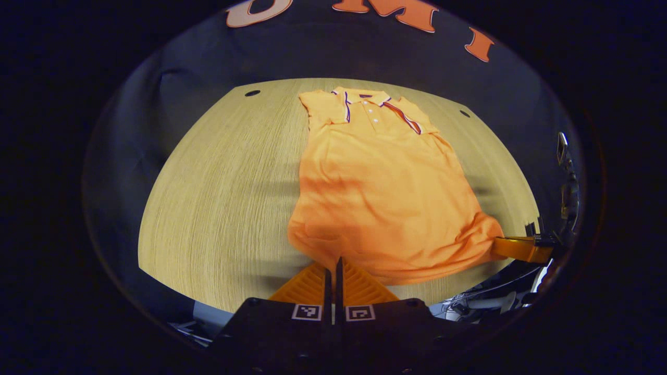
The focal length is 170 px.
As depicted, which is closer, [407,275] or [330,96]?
[407,275]

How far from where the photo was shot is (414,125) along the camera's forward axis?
1.048 ft

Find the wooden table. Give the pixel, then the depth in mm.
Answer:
(219, 198), 217 mm

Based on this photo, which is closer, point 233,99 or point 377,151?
point 377,151

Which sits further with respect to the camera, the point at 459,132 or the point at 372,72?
the point at 372,72

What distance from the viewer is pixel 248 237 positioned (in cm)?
18.9

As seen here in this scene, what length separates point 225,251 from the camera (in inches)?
6.86

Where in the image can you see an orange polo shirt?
(380, 182)

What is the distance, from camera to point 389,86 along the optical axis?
50.4 centimetres

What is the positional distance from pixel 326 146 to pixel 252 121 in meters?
0.214

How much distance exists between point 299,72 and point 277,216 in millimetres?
626

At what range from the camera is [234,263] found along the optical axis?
0.549 ft

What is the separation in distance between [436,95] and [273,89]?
684 millimetres

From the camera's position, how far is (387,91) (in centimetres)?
46.3

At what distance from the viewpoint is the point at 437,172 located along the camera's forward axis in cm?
25.2

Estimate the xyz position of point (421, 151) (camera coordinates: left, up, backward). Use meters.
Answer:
(-0.167, 0.085, -0.278)

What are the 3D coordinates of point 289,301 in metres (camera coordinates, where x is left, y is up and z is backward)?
(0.027, -0.077, -0.078)

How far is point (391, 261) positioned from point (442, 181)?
0.178m

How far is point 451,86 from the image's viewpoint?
449 mm
